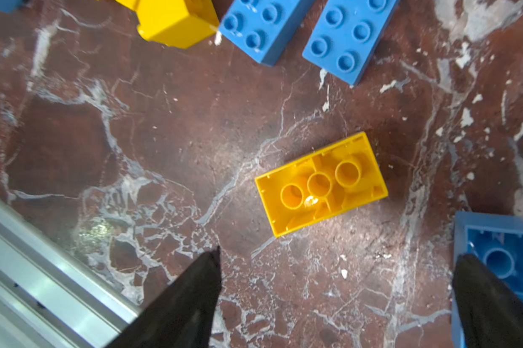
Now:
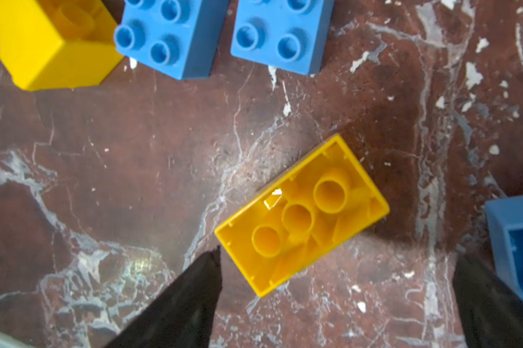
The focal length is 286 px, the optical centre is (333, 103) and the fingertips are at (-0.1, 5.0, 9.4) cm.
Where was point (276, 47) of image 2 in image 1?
[337, 60]
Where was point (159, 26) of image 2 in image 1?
[255, 22]
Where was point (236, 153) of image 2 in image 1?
[278, 129]
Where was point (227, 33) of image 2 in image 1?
[301, 40]
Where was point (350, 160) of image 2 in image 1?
[368, 153]
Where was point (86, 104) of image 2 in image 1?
[170, 61]
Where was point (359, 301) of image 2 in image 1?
[343, 268]
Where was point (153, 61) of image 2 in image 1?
[246, 45]
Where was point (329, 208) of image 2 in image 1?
[344, 183]
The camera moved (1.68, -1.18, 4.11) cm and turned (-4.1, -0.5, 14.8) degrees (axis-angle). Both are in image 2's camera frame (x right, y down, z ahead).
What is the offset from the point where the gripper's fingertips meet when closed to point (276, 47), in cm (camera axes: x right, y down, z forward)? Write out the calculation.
Same point in image 1: (337, 60)
Lens distortion: small
Corrected for the turn = (337, 60) rotated by (4.1, 0.5, -14.8) degrees = (326, 39)
Disparity in x = 326 − 276 = 50 px
Pixels from centre = 326 − 333 = -7 px
Depth = (focal length × move right − pixels from centre × move ahead) / disparity = (286 × 1.68 − (-7) × 4.11) / 50 = (480.48 − (-28.77)) / 50 = 509.25 / 50 = 10.2 cm
Right of the camera = (x − centre x) × depth / focal length = (276 − 333) × 10.2 / 286 = -2.0 cm
Down from the camera = (y − centre y) × depth / focal length = (47 − 103) × 10.2 / 286 = -2.0 cm
Offset = (right, down, depth) − fingertips = (-2.0, -2.0, 10.2) − (-0.1, 5.0, 9.4) = (-1.9, -7.0, 0.8) cm
Between the fingers? no
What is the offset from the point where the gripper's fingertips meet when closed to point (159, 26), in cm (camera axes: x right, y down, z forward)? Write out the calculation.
Same point in image 1: (255, 22)
Lens distortion: small
Corrected for the turn = (255, 22) rotated by (4.1, 0.5, -14.8) degrees = (235, 23)
Disparity in x = 235 − 159 = 76 px
Pixels from centre = 235 − 333 = -98 px
Depth = (focal length × move right − pixels from centre × move ahead) / disparity = (286 × 1.68 − (-98) × 4.11) / 76 = (480.48 − (-402.78)) / 76 = 883.26 / 76 = 11.6 cm
Right of the camera ≈ -7.1 cm
Down from the camera ≈ -2.9 cm
Offset = (right, down, depth) − fingertips = (-7.1, -2.9, 11.6) − (-0.1, 5.0, 9.4) = (-7.0, -7.9, 2.2) cm
Between the fingers? no
